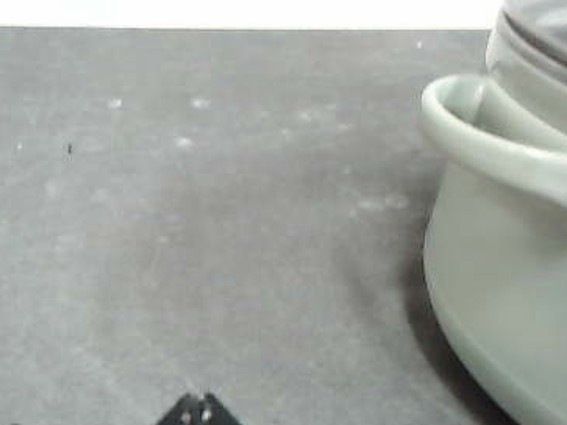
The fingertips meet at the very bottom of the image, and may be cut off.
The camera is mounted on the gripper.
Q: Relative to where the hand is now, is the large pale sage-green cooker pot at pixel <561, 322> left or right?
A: Right.
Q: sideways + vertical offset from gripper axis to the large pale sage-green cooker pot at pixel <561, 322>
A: Right by 11.4 cm, down by 2.1 cm.
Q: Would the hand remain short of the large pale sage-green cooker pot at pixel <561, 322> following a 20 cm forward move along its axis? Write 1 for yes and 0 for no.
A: 0
